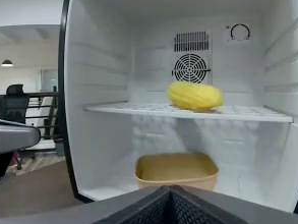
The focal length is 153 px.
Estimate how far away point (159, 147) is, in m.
0.441
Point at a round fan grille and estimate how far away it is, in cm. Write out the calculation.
Position in the image: (191, 67)
Edges: (174, 66), (209, 70)
Span in pixels = √((209 - 174)² + (70 - 66)²) = 35 px
Actual span ≈ 9.3 cm
Distance from the camera = focal length · actual span / span in pixels = 153 · 9.3 / 35 = 40.7 cm
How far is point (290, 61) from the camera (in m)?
0.190
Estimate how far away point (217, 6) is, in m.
0.313
